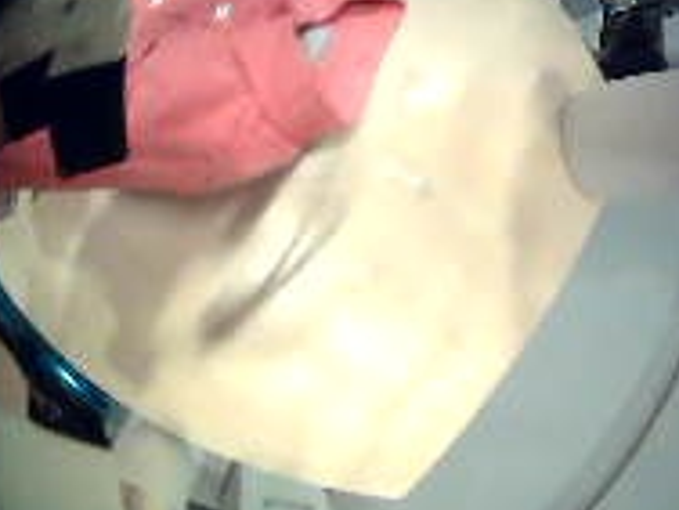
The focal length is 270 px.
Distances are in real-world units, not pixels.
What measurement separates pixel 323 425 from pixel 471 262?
0.800 feet

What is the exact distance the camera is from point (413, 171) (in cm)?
24.2

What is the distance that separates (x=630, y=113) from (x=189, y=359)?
51.8cm

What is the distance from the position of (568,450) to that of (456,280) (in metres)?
0.648

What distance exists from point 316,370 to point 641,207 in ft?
3.507

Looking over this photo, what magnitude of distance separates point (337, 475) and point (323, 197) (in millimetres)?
332

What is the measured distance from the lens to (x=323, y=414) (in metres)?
0.267

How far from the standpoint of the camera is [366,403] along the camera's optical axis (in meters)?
0.275

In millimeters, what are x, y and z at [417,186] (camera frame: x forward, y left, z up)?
(245, -71, 66)

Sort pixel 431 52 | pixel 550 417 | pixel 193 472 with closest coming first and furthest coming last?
1. pixel 431 52
2. pixel 193 472
3. pixel 550 417

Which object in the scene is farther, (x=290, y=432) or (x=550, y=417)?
(x=550, y=417)

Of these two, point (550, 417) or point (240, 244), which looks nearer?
point (240, 244)

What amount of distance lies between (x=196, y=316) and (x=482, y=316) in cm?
30.0

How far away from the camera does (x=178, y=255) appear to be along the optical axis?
218 mm

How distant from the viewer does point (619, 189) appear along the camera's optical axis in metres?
0.219

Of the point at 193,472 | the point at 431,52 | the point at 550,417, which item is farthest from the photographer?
the point at 550,417

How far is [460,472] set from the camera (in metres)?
0.621

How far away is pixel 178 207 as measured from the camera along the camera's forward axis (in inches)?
8.34

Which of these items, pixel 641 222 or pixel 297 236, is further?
pixel 641 222

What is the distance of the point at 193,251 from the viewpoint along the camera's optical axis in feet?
0.721

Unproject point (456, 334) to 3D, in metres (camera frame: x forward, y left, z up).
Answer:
(0.283, -0.132, -0.092)

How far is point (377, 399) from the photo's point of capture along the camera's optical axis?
277 millimetres

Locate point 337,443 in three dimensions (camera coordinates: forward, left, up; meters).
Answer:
(0.277, 0.012, -0.216)
